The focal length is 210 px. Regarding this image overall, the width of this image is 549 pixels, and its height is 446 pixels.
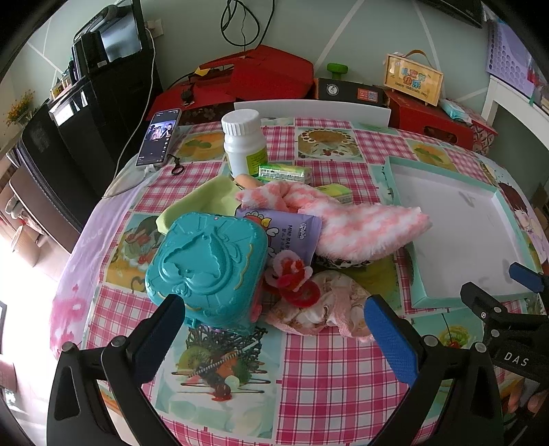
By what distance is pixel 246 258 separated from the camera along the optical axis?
0.132 metres

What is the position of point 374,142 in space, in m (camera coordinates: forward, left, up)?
(0.357, -0.203, 0.187)

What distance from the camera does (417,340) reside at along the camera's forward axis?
0.061 m

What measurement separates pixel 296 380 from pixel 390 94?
0.752m

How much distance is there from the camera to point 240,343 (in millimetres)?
177

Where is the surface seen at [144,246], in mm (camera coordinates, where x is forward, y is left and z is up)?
(241, 169, -14)

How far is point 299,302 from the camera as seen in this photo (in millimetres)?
167

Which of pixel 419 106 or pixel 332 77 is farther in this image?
pixel 332 77

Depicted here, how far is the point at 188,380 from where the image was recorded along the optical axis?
0.151 metres

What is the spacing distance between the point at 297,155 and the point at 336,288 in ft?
0.797

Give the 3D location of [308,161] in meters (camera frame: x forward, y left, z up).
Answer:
(0.326, -0.057, 0.121)

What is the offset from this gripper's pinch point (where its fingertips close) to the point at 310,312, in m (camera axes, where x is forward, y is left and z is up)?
(0.034, -0.030, -0.028)

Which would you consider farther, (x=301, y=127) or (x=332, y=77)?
(x=332, y=77)

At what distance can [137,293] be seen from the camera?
206mm

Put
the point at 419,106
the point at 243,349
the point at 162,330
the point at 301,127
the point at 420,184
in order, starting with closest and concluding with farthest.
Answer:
the point at 162,330
the point at 243,349
the point at 420,184
the point at 301,127
the point at 419,106

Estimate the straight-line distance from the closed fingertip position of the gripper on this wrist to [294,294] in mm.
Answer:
43

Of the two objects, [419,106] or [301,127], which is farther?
[419,106]

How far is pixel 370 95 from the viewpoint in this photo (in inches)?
15.90

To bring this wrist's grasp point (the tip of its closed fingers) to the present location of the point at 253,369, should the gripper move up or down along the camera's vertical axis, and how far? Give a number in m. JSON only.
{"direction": "down", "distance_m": 0.084}

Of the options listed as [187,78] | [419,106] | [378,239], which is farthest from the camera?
[187,78]

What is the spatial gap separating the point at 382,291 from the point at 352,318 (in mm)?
60

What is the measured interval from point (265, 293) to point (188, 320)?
0.269ft

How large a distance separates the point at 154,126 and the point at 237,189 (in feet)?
1.140

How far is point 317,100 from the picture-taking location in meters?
0.426

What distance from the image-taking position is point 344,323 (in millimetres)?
148

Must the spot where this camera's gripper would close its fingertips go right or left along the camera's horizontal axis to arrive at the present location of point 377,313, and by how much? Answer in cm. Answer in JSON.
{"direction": "right", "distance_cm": 5.0}
